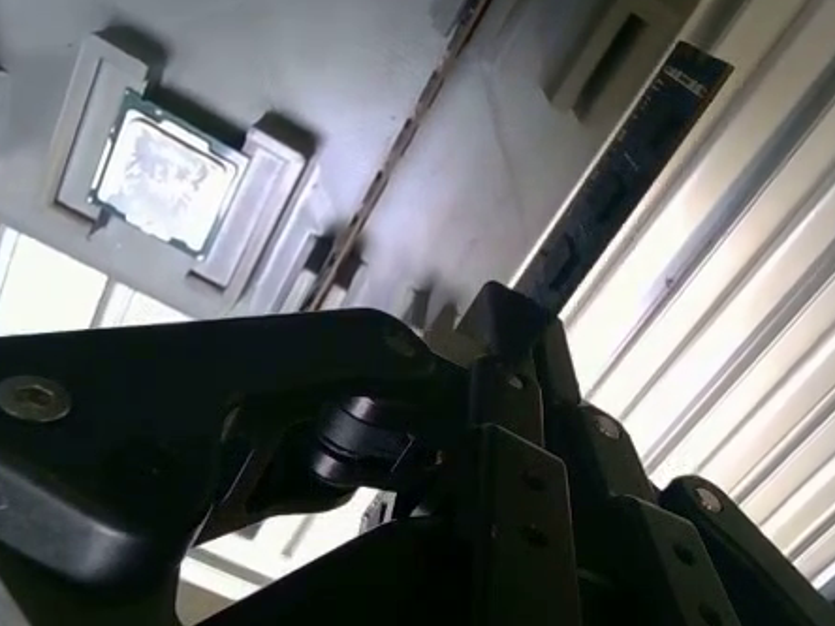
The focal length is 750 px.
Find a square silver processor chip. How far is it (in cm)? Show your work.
Position in the image: (168, 179)
Endpoints: (108, 149), (226, 208)
Size in pixels = sqrt((226 - 108)^2 + (208 - 149)^2) = 132 px
Real size ≈ 3.6 cm
Distance from the camera = focal length * real size / size in pixels = 750 * 3.6 / 132 = 20.5 cm
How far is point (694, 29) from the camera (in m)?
0.210
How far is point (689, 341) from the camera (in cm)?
26.0
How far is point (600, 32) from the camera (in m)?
0.193
